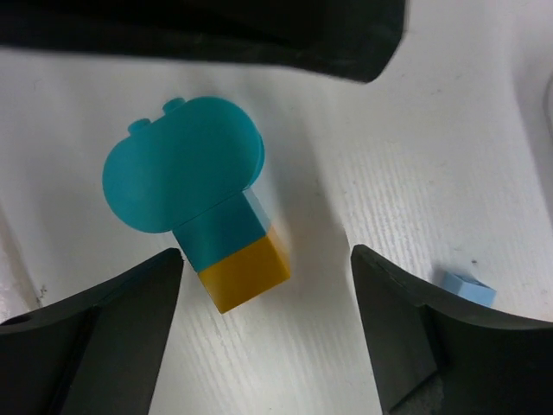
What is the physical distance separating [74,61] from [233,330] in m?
0.145

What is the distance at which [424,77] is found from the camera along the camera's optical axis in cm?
15.0

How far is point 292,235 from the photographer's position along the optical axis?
16.0 centimetres

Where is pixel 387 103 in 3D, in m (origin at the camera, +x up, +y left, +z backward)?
(0.048, -0.049, -0.152)

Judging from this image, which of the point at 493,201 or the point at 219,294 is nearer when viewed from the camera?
the point at 219,294

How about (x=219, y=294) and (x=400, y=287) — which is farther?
(x=219, y=294)

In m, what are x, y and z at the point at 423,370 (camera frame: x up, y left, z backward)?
(-0.036, -0.033, -0.076)

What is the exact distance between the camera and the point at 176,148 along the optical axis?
126mm

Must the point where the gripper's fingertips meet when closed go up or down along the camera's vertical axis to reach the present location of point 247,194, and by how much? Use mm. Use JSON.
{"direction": "up", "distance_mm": 25}

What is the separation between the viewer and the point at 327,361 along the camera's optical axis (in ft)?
0.549

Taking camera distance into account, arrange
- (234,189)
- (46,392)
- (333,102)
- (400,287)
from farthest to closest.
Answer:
(333,102), (234,189), (400,287), (46,392)

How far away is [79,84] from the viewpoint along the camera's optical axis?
153mm

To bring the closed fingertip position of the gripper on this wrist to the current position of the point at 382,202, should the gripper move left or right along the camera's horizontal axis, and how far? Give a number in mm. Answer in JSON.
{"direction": "right", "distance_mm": 53}

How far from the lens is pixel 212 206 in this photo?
12.7cm

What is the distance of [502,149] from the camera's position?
0.153 m

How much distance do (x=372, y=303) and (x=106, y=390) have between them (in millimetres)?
83

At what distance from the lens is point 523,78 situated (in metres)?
0.149

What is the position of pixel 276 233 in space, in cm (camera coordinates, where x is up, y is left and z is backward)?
(-1.1, 0.1, -15.7)

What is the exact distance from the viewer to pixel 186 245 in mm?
130

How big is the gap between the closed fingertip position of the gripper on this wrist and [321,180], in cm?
4.2

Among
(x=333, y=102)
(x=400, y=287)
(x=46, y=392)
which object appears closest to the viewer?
(x=46, y=392)

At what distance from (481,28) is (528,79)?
31mm

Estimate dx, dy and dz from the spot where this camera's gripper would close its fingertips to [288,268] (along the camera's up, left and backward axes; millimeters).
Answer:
(-3, -9, 17)

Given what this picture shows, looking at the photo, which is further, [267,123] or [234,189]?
[267,123]

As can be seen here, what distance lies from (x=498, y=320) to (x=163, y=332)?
0.349 feet

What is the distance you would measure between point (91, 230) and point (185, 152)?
0.072 metres

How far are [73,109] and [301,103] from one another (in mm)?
104
